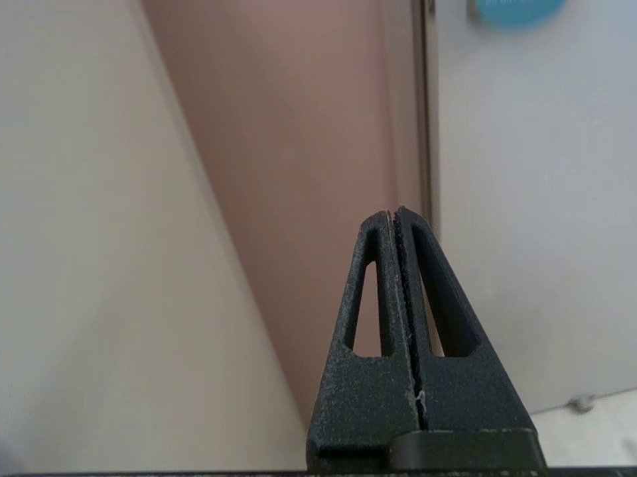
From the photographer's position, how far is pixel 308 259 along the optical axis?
27.93 inches

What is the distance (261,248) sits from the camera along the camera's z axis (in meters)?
0.70

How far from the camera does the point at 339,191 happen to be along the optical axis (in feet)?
2.12

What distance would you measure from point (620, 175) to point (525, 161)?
148 millimetres

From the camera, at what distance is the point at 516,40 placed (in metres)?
0.49

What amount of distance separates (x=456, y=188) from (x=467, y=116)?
0.337 feet

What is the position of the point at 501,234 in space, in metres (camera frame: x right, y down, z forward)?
(0.280, -0.006, 0.636)

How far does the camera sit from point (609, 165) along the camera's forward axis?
571 millimetres

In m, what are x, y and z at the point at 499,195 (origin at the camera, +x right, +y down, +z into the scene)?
(0.260, -0.062, 0.600)

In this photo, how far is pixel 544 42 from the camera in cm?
48.7

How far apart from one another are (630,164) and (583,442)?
588mm

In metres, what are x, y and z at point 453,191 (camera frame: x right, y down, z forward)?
(0.192, -0.066, 0.598)

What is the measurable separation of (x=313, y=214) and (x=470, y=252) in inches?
9.82

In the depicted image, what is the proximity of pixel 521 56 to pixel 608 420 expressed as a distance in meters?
0.78

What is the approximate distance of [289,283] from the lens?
0.74 m

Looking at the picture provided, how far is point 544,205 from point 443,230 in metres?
0.15

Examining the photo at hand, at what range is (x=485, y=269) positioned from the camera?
672 mm

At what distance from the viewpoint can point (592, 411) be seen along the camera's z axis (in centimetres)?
86.1
